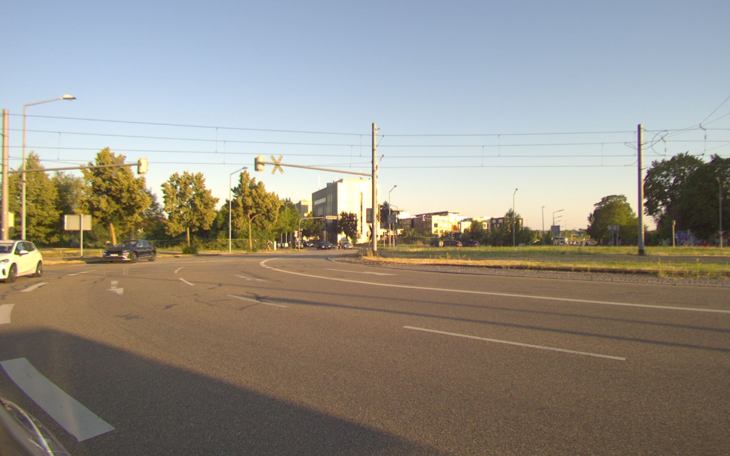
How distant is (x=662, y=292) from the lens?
1035 centimetres

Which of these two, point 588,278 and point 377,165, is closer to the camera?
point 588,278

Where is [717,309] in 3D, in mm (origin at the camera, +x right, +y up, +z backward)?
(6804, -1525, -7915)

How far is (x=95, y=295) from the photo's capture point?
451 inches

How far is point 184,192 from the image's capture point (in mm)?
44040

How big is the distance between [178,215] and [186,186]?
378 cm

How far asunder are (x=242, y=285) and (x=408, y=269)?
7.52 meters

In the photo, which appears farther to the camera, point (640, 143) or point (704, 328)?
point (640, 143)

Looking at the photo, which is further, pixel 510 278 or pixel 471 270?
pixel 471 270

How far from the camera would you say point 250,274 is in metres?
17.3

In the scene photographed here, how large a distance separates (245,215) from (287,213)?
25.7 meters

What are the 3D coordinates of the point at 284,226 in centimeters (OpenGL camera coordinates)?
(-1544, 34, -7808)

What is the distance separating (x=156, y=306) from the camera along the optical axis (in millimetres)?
9371

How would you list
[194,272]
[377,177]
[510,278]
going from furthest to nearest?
[377,177], [194,272], [510,278]

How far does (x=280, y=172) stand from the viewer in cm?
2581

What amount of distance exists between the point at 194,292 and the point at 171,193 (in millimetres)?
37815

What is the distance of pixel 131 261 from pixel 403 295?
24508mm

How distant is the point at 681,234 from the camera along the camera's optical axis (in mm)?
73115

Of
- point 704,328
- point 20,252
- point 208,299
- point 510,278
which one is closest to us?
point 704,328

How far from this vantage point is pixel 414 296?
10149 millimetres

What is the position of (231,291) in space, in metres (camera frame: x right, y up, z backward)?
(-3.91, -1.80, -11.94)

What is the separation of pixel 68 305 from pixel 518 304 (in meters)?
10.5

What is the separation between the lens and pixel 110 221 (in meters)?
35.6
